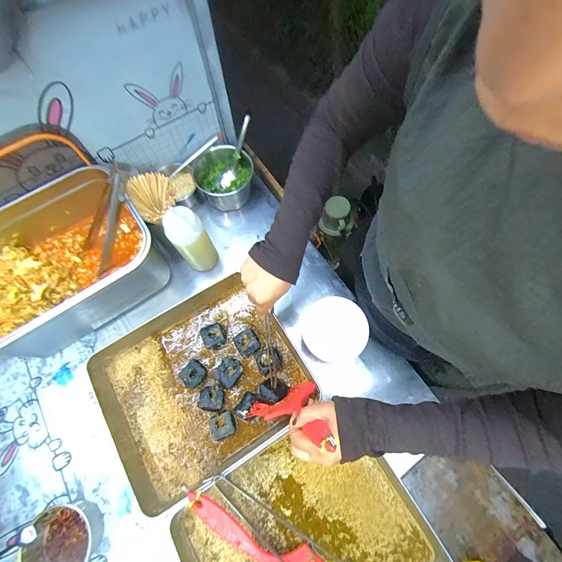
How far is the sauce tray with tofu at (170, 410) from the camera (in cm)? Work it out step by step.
Opposite edges: (114, 444), (288, 337)
True size ≈ 37.3 cm
Apparent size = √((288 - 114)² + (444 - 337)²) = 204 px
Focal length ≈ 290 px
Distance from the camera = focal length · true size / apparent size = 290 · 37.3 / 204 = 53.0 cm
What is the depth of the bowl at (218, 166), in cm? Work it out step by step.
Opposite edges: (223, 144), (223, 212)
True size ≈ 16.0 cm
Apparent size = 212 - 144 = 68 px
Distance from the camera = focal length · true size / apparent size = 290 · 16.0 / 68 = 68.2 cm
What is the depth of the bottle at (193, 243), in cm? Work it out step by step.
Opposite edges: (167, 209), (214, 267)
True size ≈ 14.7 cm
Apparent size = √((214 - 167)² + (267 - 209)²) = 75 px
Distance from the camera = focal length · true size / apparent size = 290 · 14.7 / 75 = 56.8 cm
